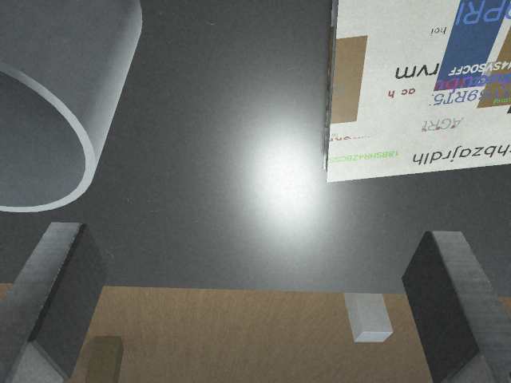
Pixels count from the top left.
Q1. Project the fingertip-to-point at (289, 263) vector onto the approach axis: how long is it? Give it in millimetres.
A1. Approx. 148 millimeters.

Q2. Project the fingertip-to-point at (492, 252) vector onto the approach axis: how long is it? Give it in millimetres.
A2. Approx. 161 millimeters.

Q3. Project the fingertip-to-point at (379, 172) vector onto the approach axis: how long is it? Give it in millimetres.
A3. Approx. 127 millimeters.

Q4. Exercise: find the lateral displacement from the fingertips to the point at (492, 252). Give it in millimetres.
A4. 233 millimeters to the right.

